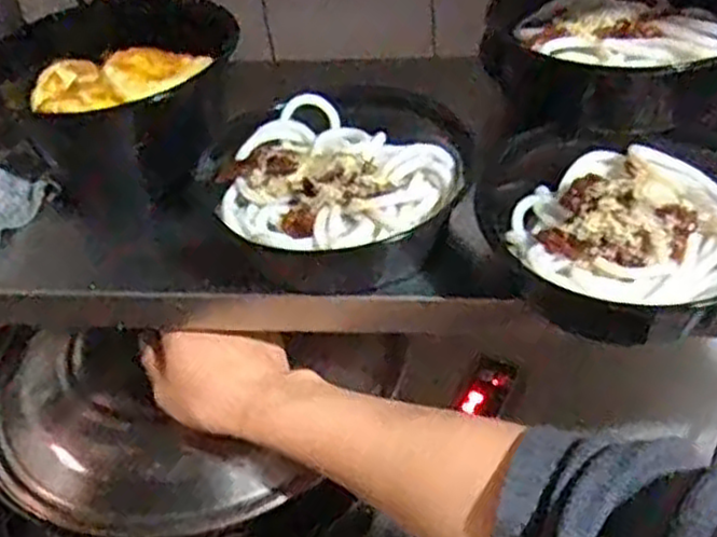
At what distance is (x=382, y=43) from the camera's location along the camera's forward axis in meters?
0.75

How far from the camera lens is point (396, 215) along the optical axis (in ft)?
1.56

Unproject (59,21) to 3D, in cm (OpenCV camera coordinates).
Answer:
(-20.7, -17.2, 57.8)

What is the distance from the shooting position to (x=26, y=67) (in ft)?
1.92

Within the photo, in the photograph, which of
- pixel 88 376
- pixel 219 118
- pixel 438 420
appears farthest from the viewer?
pixel 88 376

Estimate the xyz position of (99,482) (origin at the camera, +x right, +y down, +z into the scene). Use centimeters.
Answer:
(-17.1, 14.2, 55.4)

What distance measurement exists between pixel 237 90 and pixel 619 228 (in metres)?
0.27

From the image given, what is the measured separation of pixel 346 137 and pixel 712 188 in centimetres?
23.1

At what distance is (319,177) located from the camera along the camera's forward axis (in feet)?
1.60

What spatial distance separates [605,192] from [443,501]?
0.19 meters

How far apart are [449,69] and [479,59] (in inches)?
0.89

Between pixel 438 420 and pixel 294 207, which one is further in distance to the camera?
pixel 294 207

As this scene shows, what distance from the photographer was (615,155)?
1.623 feet

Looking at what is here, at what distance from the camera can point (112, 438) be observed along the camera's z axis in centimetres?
58.4

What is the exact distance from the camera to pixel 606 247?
433 mm

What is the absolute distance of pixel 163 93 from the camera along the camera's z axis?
529 millimetres

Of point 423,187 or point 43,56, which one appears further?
point 43,56

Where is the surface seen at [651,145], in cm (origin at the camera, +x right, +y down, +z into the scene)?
(18.1, -7.6, 49.1)

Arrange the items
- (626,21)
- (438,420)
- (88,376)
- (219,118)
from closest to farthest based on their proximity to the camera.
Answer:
1. (438,420)
2. (626,21)
3. (219,118)
4. (88,376)

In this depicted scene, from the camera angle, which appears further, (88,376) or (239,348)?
(88,376)

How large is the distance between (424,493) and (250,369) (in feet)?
0.49

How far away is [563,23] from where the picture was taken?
19.91 inches

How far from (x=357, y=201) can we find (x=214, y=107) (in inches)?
5.19
